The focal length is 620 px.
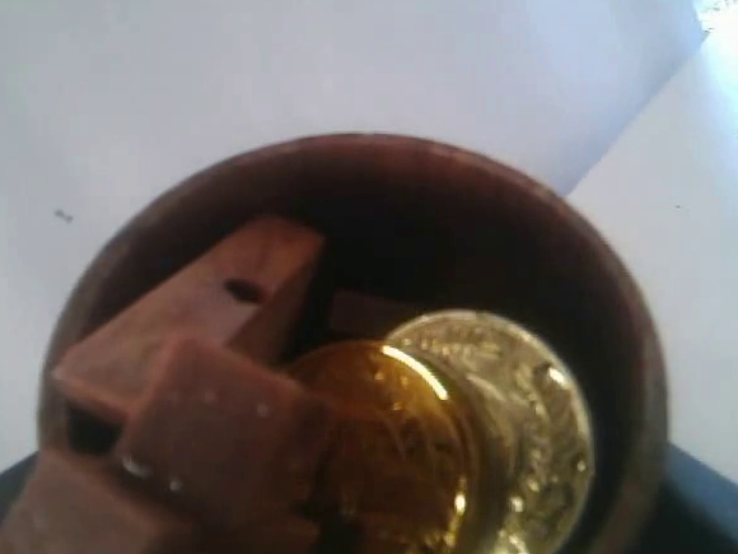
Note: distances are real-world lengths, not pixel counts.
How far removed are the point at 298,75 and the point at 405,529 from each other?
425 mm

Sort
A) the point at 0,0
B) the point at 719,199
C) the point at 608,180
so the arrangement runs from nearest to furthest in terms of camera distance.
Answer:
the point at 0,0, the point at 719,199, the point at 608,180

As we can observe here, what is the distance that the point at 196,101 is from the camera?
423mm

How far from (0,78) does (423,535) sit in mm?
398

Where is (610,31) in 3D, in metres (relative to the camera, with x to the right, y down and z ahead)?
(0.224, -0.229, 0.584)

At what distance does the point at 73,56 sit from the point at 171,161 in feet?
0.282

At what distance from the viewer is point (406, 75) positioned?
19.62 inches

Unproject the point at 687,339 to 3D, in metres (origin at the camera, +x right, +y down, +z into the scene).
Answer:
(0.205, 0.040, 0.416)

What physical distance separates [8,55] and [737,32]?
0.603 meters

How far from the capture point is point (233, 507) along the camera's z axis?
0.061 meters

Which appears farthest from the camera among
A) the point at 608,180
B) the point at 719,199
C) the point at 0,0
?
the point at 608,180

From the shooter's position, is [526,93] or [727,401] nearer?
[727,401]

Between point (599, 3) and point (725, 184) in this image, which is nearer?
point (725, 184)

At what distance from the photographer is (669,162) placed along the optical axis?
52.0 cm

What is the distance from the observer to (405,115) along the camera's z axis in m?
0.506

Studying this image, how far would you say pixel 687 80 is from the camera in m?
0.579

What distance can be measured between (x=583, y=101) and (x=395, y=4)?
22.2 cm

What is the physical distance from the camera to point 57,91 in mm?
382

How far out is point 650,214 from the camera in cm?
49.9

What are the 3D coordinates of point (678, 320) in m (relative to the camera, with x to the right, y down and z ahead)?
(0.206, 0.028, 0.429)

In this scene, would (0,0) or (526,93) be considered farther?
(526,93)

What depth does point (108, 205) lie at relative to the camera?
0.413 m

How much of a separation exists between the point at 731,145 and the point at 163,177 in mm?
423
